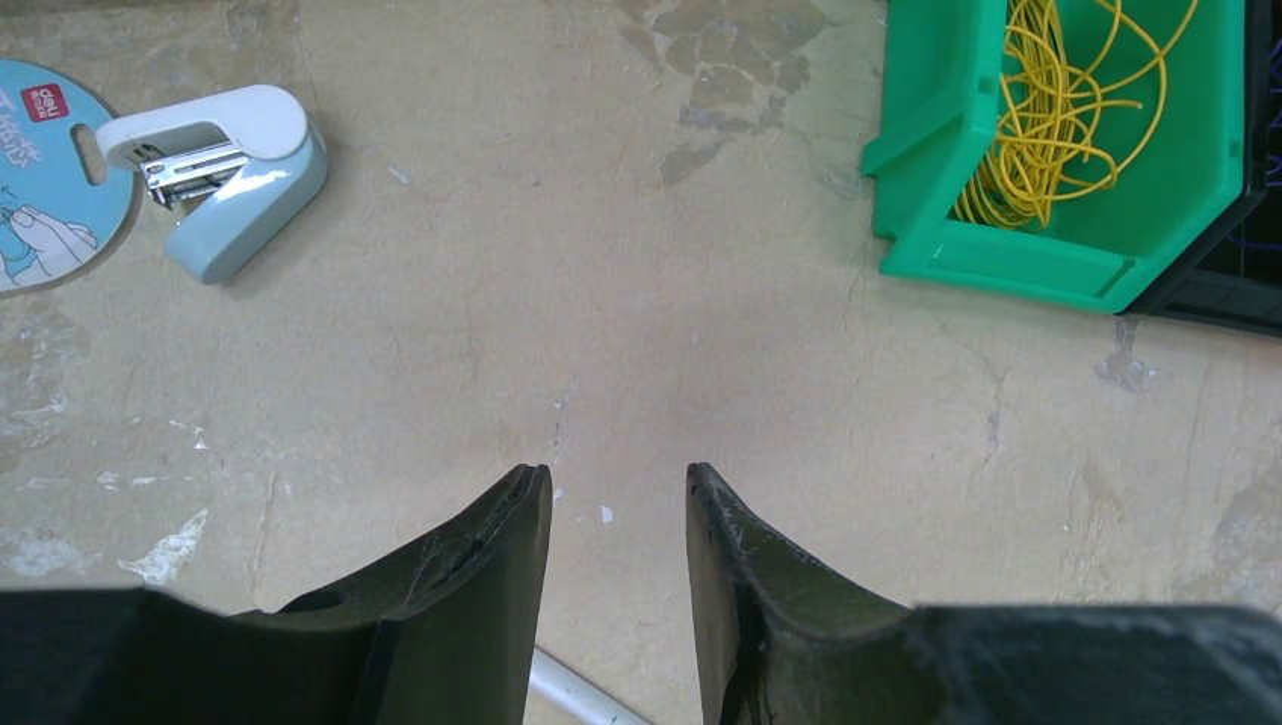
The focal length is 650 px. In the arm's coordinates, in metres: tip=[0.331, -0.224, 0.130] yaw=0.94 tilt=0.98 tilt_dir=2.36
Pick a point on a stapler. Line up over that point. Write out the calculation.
Stapler: pixel (229, 147)
Spot straight below the gripper: (565, 467)
Error right in the image ≈ -0.120 m
Error up in the image ≈ 0.107 m
Image right, in the arm's axes = (cos(yaw), sin(yaw)) = (cos(0.94), sin(0.94)) = (0.590, 0.808)
Image up, in the arm's axes = (-sin(yaw), cos(yaw)) = (-0.808, 0.590)
Move = error right × image right + error up × image up = -0.120 × (0.590, 0.808) + 0.107 × (-0.808, 0.590) = (-0.157, -0.034) m
Goal = tip + move = (0.331, -0.224) + (-0.157, -0.034) = (0.174, -0.258) m
Length of the move = √((-0.157)² + (-0.034)²) = 0.161 m
Lined up before moving (within 0.02 m)? 0.161 ≥ 0.02, so no
